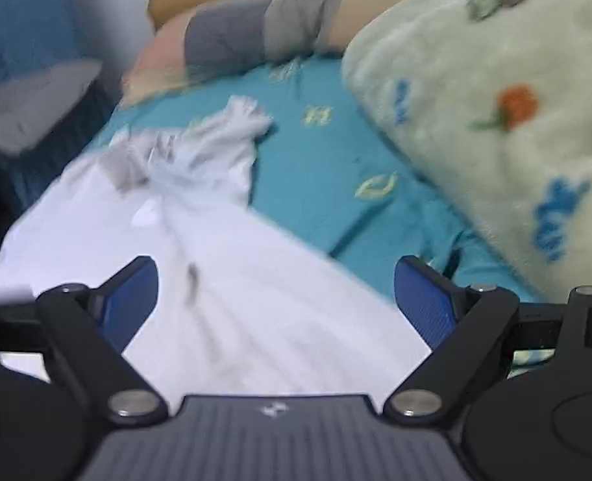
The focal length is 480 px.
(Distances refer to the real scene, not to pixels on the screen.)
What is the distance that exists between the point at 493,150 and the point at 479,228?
7.8cm

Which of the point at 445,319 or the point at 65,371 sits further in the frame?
the point at 445,319

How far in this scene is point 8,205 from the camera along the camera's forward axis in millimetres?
1005

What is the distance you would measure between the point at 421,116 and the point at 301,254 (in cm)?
18.2

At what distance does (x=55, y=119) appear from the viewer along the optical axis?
0.983 meters

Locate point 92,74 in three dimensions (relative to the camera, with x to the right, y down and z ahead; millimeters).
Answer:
(-523, -409, 1100)

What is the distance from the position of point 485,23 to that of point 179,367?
0.400m

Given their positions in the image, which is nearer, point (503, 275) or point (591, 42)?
point (591, 42)

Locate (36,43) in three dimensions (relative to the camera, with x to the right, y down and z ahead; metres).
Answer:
(-0.736, -0.529, 1.128)

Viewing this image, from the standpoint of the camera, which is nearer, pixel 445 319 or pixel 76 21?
pixel 445 319

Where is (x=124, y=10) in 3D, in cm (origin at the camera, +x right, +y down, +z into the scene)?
(-49.8, -65.1, 121.5)

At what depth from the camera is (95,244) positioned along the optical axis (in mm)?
534

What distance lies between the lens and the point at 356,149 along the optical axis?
592 mm

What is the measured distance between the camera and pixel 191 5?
104.6 cm

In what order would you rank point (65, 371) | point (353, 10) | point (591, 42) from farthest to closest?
point (353, 10) → point (591, 42) → point (65, 371)

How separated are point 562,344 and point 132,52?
4.768 feet

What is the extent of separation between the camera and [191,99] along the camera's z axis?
816 millimetres

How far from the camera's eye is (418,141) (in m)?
0.475

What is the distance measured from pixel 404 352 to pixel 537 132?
0.198 m

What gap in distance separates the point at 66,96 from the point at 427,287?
1151mm

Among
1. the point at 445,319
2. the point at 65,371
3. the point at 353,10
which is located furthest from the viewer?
the point at 353,10

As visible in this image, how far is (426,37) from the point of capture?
44.3cm

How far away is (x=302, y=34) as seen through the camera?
80.0cm
